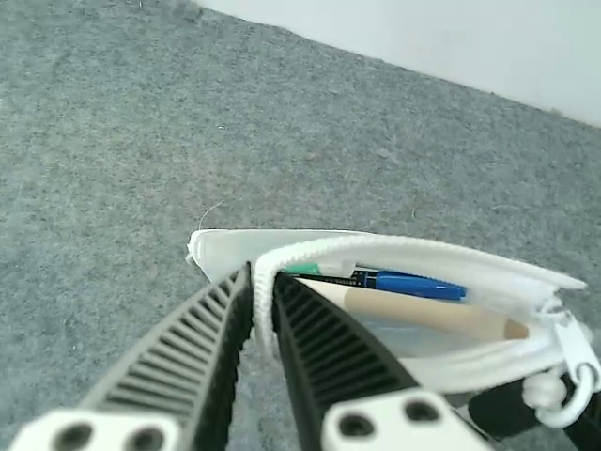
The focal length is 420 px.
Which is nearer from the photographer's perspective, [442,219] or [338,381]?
[338,381]

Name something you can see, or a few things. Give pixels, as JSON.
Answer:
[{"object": "white translucent pouch", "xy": [394, 246]}]

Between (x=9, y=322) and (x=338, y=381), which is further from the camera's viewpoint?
(x=9, y=322)

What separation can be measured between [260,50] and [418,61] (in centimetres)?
16.1

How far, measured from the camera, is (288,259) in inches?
5.64

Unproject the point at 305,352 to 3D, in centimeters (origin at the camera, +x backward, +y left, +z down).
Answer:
(-10.1, -0.1, 3.0)

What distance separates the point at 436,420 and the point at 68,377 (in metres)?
0.254

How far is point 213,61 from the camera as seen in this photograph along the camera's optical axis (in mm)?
395

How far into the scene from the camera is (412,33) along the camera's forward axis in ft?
1.373

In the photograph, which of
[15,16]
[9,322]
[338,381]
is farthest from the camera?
[15,16]

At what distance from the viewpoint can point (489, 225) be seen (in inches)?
13.50

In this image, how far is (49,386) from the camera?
257 millimetres

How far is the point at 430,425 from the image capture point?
75 millimetres

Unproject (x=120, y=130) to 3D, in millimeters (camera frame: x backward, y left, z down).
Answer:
(-346, 147, -81)

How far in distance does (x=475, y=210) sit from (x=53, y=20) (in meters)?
0.423

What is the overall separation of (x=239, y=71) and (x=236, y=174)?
115 mm

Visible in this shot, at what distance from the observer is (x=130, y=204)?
316mm

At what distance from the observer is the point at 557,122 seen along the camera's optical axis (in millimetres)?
415
